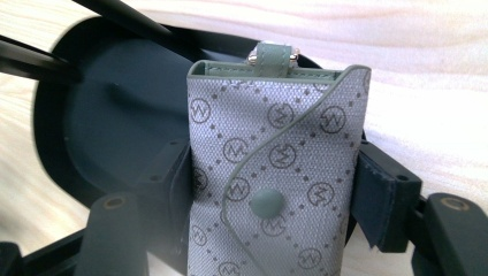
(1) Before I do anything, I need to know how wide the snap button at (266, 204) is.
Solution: I'd say 1.1 centimetres.
